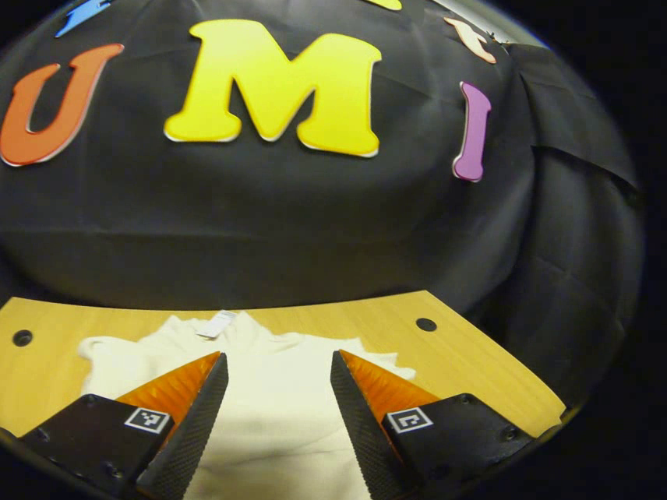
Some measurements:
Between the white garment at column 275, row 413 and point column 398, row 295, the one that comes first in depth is the white garment at column 275, row 413.
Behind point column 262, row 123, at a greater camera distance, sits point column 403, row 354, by 8.4 centimetres.
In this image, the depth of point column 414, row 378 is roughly 34.6 centimetres.
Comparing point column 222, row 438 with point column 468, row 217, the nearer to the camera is point column 222, row 438.
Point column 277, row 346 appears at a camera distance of 35.7 centimetres.
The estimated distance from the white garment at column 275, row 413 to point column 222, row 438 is 7.5 centimetres.
